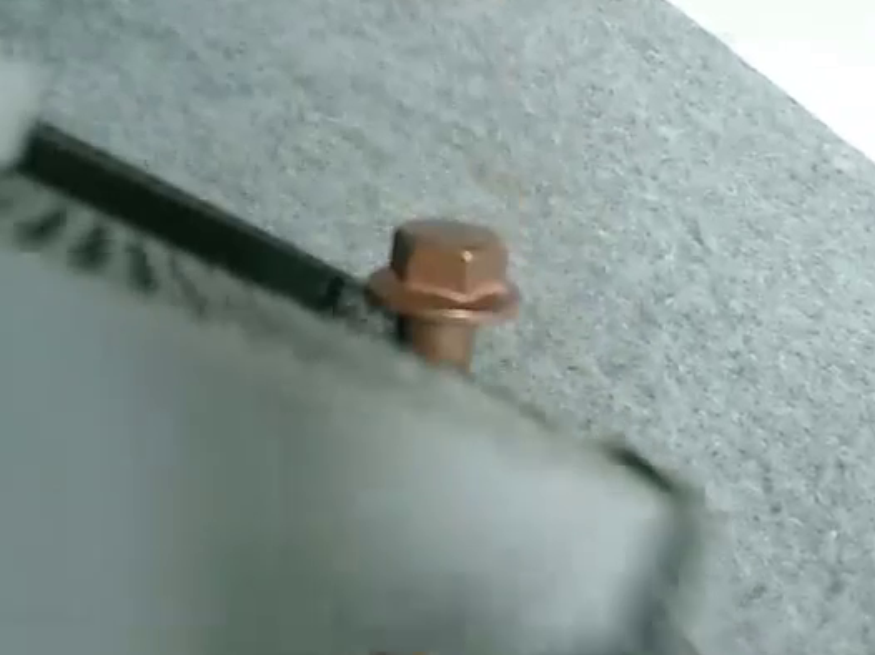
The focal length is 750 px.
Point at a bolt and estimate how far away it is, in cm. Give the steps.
Pixel: (444, 283)
Endpoints: (393, 239), (489, 321)
Apparent size = sqrt((489 - 393)^2 + (321 - 239)^2) = 126 px
True size ≈ 1.5 cm
Depth = focal length * true size / apparent size = 750 * 1.5 / 126 = 8.9 cm
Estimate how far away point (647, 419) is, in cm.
24.1
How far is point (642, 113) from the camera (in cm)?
35.1
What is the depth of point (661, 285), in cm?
28.3
